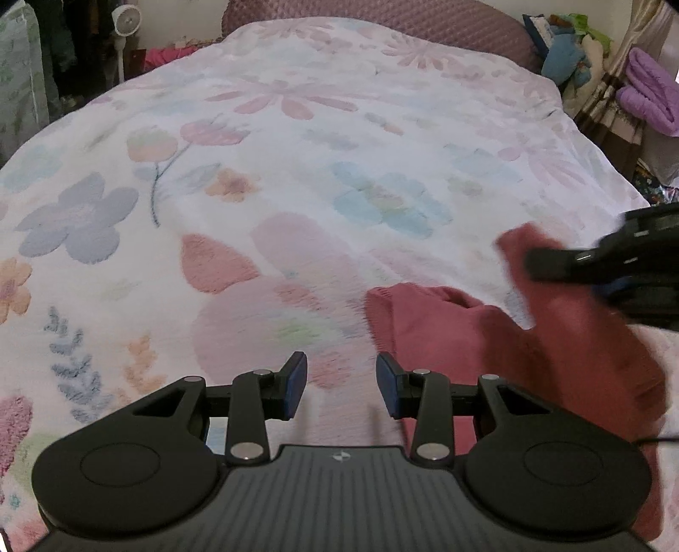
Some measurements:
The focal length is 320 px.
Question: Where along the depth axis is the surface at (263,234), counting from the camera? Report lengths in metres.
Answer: 0.278 m

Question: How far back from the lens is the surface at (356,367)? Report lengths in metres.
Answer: 0.209 m

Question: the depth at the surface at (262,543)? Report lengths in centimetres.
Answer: 3.6 cm

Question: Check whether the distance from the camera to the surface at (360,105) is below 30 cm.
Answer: No

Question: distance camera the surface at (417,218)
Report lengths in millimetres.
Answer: 359 mm

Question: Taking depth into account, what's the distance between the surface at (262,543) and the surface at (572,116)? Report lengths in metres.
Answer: 2.034 m

